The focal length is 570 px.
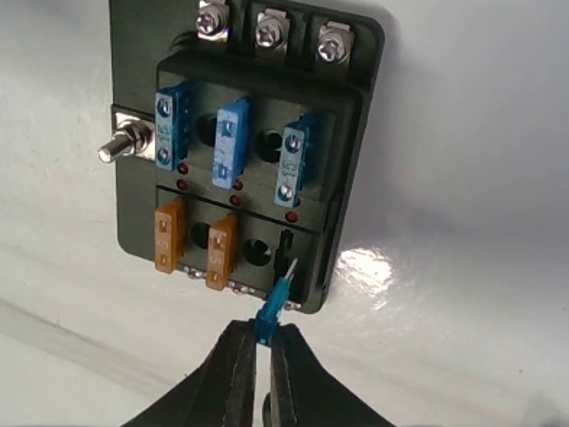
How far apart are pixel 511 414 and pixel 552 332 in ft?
0.110

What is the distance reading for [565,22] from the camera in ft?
0.390

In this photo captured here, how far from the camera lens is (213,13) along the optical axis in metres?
0.136

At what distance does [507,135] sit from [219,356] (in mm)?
82

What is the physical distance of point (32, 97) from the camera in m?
0.180

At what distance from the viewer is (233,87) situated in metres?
0.132

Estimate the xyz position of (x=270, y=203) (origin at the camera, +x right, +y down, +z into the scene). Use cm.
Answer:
(-0.4, -0.2, 14.5)

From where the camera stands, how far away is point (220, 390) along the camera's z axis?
9.1cm

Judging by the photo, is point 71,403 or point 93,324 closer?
point 93,324

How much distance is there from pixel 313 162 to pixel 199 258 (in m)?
0.049

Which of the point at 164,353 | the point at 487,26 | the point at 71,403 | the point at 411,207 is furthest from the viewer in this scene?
the point at 71,403

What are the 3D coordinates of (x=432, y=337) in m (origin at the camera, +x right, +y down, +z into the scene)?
(0.043, 0.037, 0.165)

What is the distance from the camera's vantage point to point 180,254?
16.2 cm

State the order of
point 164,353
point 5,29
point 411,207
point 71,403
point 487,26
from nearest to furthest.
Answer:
point 487,26 → point 411,207 → point 5,29 → point 164,353 → point 71,403

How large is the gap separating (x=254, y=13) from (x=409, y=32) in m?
0.036

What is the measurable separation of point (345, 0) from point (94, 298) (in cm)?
14.4

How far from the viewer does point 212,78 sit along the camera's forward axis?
133 millimetres

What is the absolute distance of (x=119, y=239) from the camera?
0.601ft

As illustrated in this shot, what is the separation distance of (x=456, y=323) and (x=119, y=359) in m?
0.137

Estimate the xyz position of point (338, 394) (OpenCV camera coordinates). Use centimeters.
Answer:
(0.9, 3.0, 9.1)

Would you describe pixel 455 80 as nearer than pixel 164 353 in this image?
Yes

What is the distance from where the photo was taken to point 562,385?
157mm
